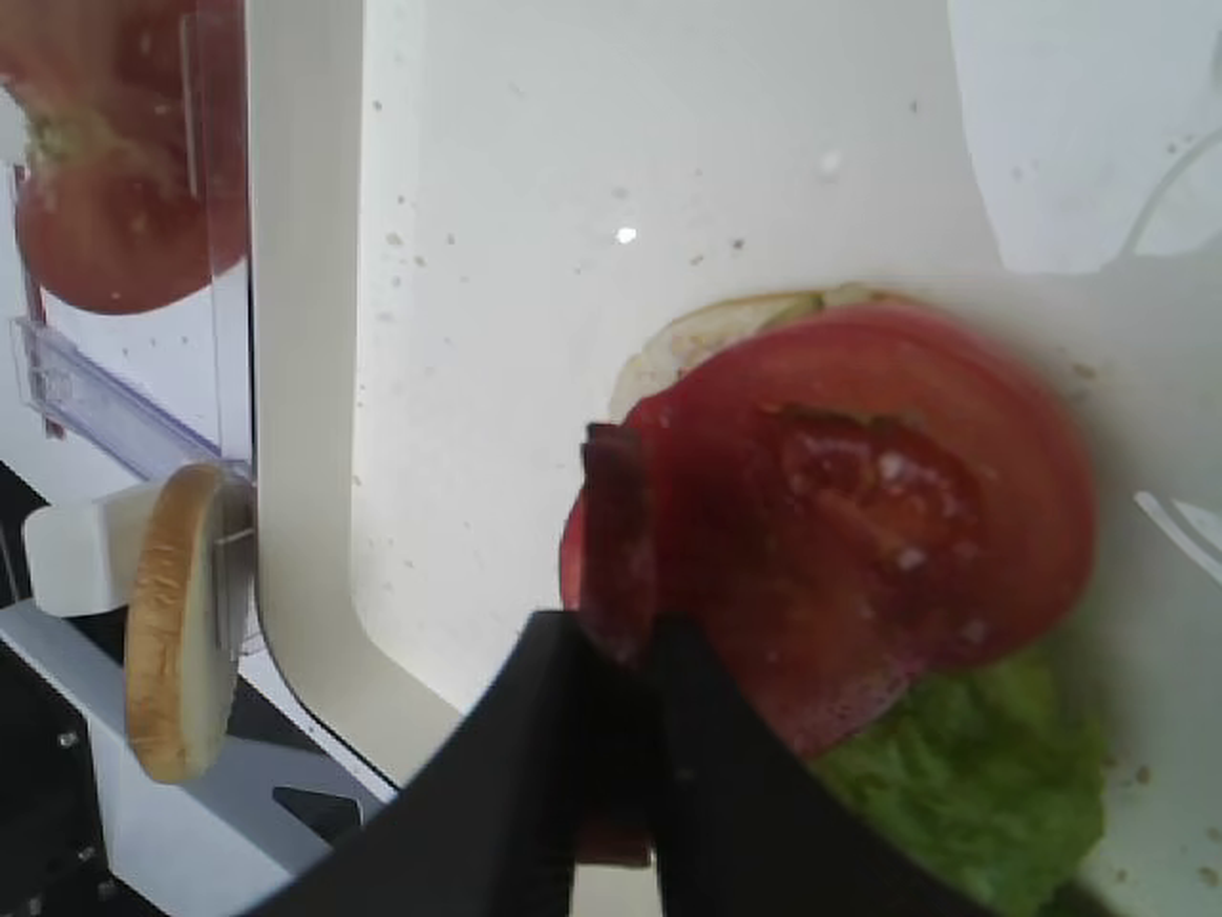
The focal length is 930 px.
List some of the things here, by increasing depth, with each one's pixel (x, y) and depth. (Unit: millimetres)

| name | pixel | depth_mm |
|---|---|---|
| green lettuce leaf | [990, 780] | 139 |
| red tomato slice | [854, 503] | 140 |
| bread slice | [694, 337] | 161 |
| white tray | [470, 214] | 203 |
| clear plastic container | [125, 205] | 216 |
| red tomato slice | [134, 197] | 217 |
| bread slice | [180, 679] | 227 |

